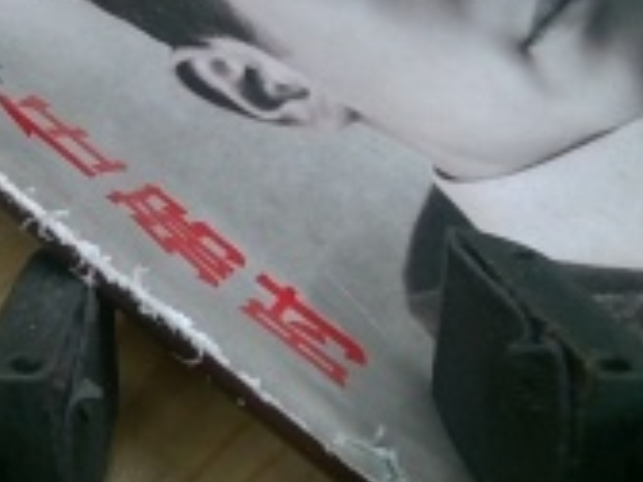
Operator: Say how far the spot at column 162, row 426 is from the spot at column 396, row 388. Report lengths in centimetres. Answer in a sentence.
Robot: The direct distance between the spot at column 162, row 426 and the spot at column 396, row 388 works out to 3.1 cm.
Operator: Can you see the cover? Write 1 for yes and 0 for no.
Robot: 1
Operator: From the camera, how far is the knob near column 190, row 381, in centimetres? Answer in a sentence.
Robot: I can't find the knob in this picture.
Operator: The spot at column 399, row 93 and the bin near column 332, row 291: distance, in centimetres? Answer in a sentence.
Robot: The camera can't see the bin from here.
